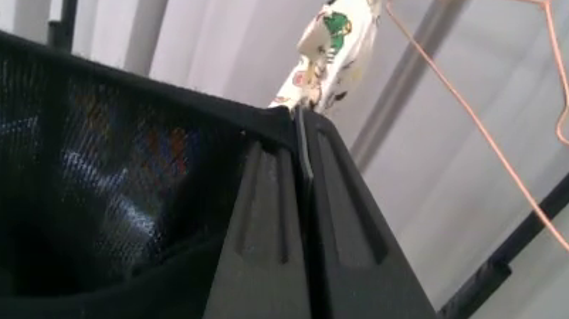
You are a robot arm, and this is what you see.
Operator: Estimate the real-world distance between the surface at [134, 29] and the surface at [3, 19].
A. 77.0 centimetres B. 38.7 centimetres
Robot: B. 38.7 centimetres
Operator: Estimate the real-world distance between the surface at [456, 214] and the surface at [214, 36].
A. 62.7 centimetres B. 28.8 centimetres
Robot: A. 62.7 centimetres
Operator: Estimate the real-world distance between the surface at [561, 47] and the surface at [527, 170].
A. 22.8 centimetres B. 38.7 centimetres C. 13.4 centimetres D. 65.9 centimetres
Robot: A. 22.8 centimetres
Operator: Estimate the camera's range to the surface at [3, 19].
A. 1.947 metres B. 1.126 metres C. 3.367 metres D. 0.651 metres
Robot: B. 1.126 metres
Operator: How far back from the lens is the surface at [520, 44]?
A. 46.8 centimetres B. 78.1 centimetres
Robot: B. 78.1 centimetres
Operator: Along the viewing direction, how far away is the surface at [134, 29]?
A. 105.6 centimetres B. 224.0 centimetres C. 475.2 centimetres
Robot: A. 105.6 centimetres
